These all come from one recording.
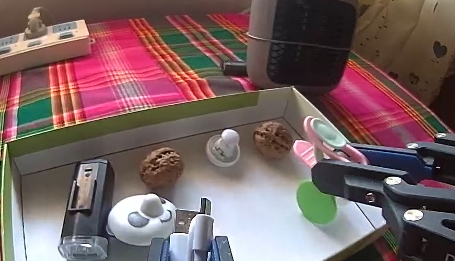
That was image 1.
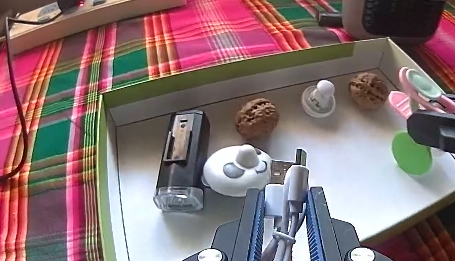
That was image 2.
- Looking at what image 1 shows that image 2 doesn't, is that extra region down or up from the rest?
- up
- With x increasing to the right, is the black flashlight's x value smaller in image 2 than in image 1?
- no
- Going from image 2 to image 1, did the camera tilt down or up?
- up
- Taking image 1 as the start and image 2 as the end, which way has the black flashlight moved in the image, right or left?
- right
